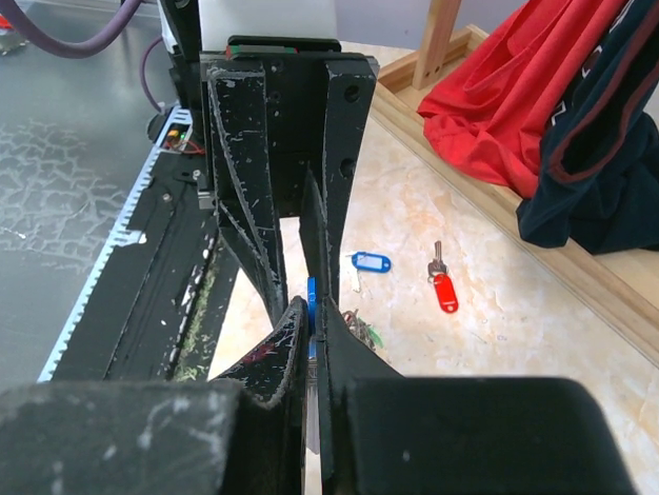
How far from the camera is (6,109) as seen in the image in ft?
1.978

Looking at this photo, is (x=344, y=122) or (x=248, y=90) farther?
(x=344, y=122)

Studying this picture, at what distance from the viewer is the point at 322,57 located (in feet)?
0.562

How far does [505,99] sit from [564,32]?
8.7cm

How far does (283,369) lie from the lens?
85 millimetres

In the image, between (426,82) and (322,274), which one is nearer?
(322,274)

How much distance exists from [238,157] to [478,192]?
0.426m

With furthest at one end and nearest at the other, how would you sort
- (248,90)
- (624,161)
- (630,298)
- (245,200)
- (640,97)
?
(624,161) > (630,298) > (640,97) > (245,200) > (248,90)

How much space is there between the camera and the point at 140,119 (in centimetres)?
60.9

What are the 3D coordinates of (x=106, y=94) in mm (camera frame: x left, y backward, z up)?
(345, -632, 237)

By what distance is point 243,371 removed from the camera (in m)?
0.084

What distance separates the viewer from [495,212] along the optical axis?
0.523 m

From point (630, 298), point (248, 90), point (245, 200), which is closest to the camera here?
point (248, 90)

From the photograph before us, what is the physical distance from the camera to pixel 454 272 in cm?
50.0

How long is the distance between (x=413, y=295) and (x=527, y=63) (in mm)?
292

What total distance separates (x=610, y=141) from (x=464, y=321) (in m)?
0.237

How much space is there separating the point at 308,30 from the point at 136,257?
1.300 ft

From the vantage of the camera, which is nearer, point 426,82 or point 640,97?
point 640,97

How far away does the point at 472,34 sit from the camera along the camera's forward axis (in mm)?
672

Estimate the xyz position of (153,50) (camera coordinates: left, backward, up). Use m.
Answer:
(0.299, -0.693, 0.334)

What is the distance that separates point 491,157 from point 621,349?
0.262 meters

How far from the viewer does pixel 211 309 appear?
47.6 centimetres

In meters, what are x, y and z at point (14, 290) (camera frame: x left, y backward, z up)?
(0.360, -0.463, -0.049)
